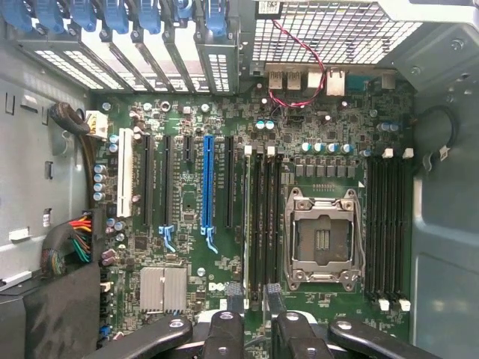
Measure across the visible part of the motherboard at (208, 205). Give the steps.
Actual size ≈ 31.3 cm
Opposite edges: (97, 204), (406, 208)
Apparent size = √((406 - 97)² + (208 - 204)²) = 309 px
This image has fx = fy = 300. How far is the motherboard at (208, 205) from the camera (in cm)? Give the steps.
Depth = focal length × actual size / apparent size = 300 × 31.3 / 309 = 30.4 cm
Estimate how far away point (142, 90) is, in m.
0.293
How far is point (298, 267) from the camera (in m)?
0.291
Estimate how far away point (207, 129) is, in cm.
29.9
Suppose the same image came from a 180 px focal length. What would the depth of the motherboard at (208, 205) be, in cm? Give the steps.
Depth = focal length × actual size / apparent size = 180 × 31.3 / 309 = 18.2 cm
